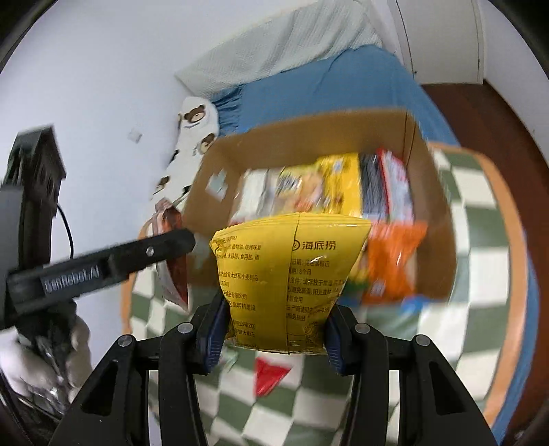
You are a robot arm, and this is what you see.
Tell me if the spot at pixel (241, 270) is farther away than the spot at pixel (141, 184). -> no
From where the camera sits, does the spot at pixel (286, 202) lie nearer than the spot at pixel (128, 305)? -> yes
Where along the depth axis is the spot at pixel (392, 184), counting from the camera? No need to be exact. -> 25 cm
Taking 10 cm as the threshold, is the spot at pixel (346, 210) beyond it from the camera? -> yes
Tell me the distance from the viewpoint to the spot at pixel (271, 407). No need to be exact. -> 27 cm
